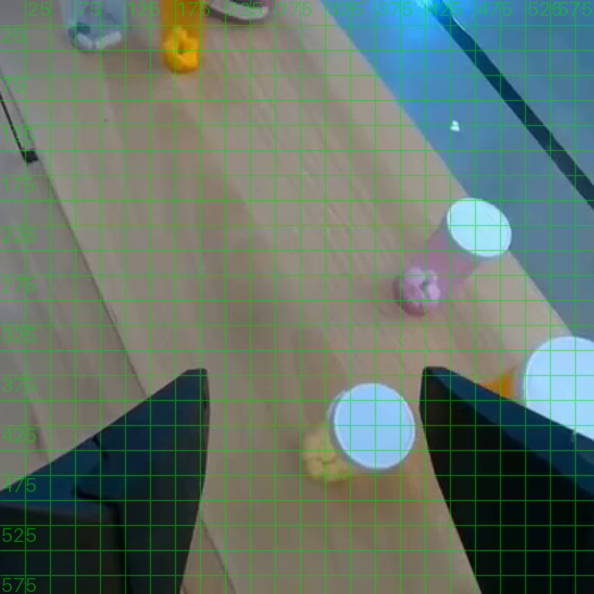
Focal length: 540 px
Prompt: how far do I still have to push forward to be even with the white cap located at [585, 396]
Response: 58 mm

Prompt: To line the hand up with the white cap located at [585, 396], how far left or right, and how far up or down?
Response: Right 92 mm, then down 37 mm

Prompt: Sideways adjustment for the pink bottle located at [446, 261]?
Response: Right 58 mm

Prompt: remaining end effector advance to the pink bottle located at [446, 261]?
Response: 110 mm

